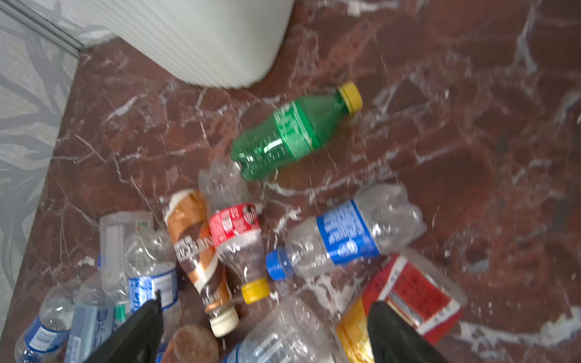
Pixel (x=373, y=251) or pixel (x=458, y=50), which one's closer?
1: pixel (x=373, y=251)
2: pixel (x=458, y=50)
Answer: 1: pixel (x=373, y=251)
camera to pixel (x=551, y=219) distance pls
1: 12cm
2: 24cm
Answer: 2: 24cm
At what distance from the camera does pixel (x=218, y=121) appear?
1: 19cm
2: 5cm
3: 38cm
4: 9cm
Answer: 3: 38cm
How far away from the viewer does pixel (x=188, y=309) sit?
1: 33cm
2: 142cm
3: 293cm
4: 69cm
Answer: 1: 33cm
